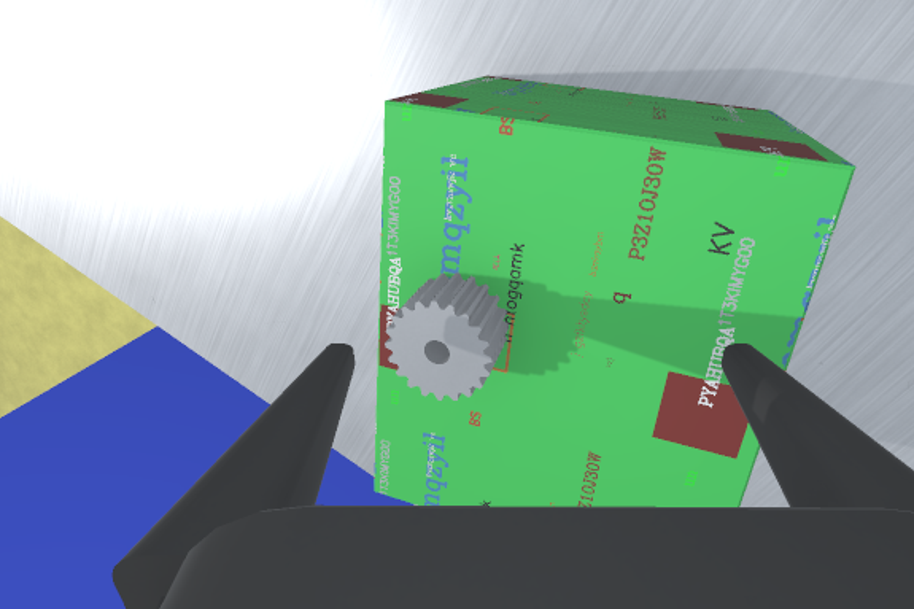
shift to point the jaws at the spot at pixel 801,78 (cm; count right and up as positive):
(9.6, 4.0)
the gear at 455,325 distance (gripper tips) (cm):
2.1
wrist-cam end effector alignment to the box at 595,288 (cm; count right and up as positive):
(1.5, 0.5)
